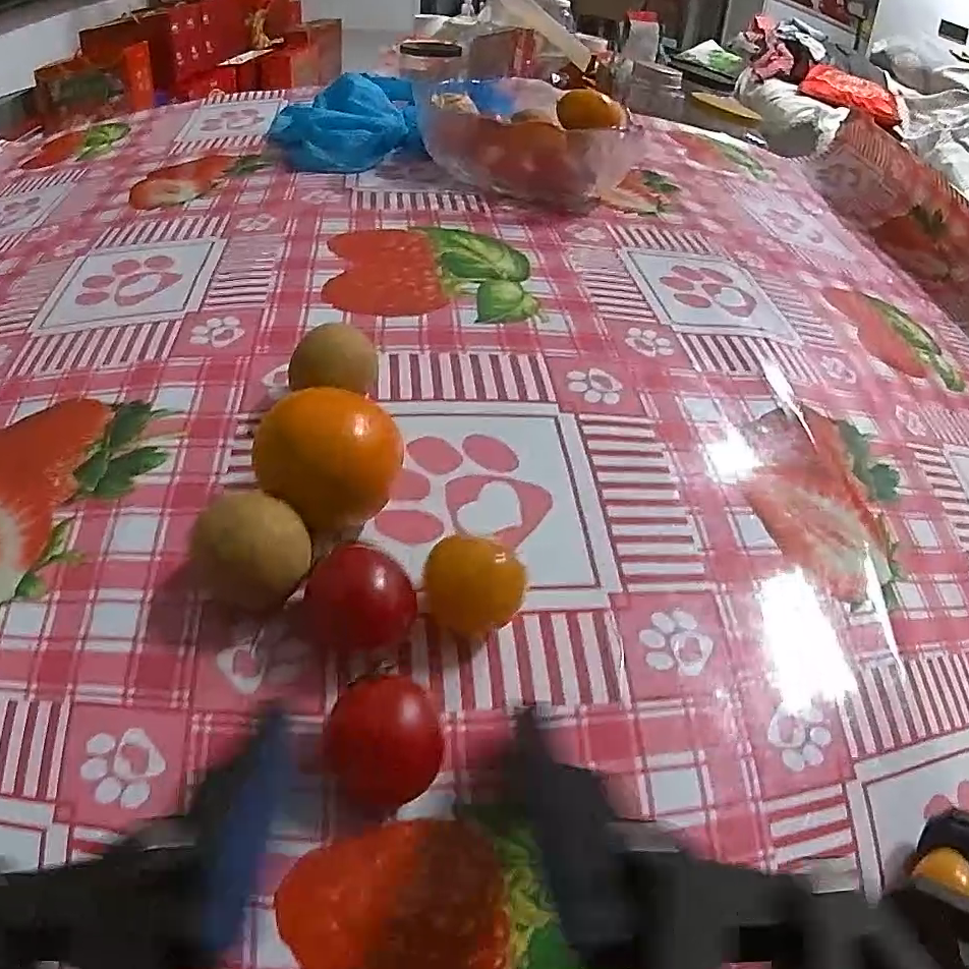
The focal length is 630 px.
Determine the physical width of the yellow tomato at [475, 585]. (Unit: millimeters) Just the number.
24
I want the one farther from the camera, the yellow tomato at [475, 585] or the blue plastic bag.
blue plastic bag
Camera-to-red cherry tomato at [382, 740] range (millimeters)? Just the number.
111
